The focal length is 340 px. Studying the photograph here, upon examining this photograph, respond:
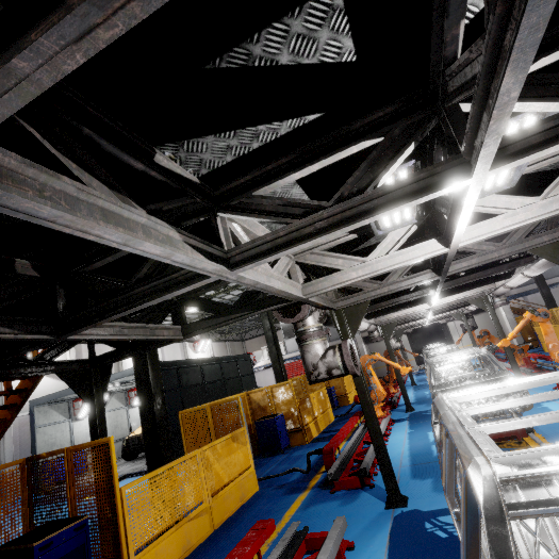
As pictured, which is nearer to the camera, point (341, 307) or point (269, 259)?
point (269, 259)

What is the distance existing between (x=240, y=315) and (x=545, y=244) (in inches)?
196

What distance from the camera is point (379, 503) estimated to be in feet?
19.2

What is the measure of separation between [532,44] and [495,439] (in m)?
7.43

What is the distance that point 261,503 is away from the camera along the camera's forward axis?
7389 mm

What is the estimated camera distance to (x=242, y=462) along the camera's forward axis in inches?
321

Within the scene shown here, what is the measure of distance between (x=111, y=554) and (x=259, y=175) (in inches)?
229

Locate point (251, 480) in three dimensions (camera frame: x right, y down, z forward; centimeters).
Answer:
(-66, 490, 826)

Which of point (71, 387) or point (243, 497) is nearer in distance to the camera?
point (71, 387)

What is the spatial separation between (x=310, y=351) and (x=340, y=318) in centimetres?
128

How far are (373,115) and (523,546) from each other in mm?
3541

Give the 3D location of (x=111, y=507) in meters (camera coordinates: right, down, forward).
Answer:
(-2.53, 3.43, 5.13)

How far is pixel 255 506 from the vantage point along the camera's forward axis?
7.30m

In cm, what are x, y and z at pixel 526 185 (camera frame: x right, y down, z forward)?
(365, -138, 499)

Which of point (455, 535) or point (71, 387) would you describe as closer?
point (455, 535)

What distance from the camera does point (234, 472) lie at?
778 cm

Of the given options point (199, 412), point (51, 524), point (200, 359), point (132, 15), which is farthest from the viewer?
point (200, 359)

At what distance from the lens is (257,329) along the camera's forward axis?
4436 centimetres

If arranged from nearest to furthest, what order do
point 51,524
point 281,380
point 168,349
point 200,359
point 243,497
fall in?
point 51,524 < point 243,497 < point 281,380 < point 200,359 < point 168,349

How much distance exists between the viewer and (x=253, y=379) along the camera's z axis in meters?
23.8

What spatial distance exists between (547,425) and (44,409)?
848 inches

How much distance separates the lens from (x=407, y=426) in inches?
422

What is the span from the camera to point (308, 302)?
5070mm
